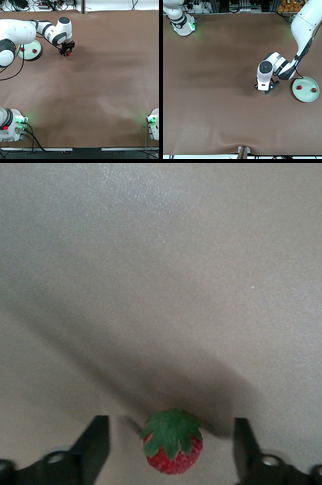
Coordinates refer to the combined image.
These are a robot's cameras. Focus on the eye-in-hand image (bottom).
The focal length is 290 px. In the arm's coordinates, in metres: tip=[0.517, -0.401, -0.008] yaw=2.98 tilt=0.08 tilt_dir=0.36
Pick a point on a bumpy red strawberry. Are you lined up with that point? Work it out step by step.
Bumpy red strawberry: pixel (171, 441)
Going straight down, the gripper lands at: (171, 440)
Offset right in the picture ≈ 0.004 m
Offset up in the picture ≈ 0.009 m
Picture right, in the arm's axes = (cos(yaw), sin(yaw)) = (cos(2.98), sin(2.98)) = (-0.987, 0.161)
Picture up, in the arm's axes = (-sin(yaw), cos(yaw)) = (-0.161, -0.987)
Move = offset right × picture right + offset up × picture up = 0.004 × (-0.987, 0.161) + 0.009 × (-0.161, -0.987) = (-0.005, -0.008) m
Target = tip + move = (0.517, -0.401) + (-0.005, -0.008) = (0.512, -0.409) m
Distance to move = √((-0.005)² + (-0.008)²) = 0.009 m
Lined up (within 0.02 m)? 0.009 < 0.02, so yes
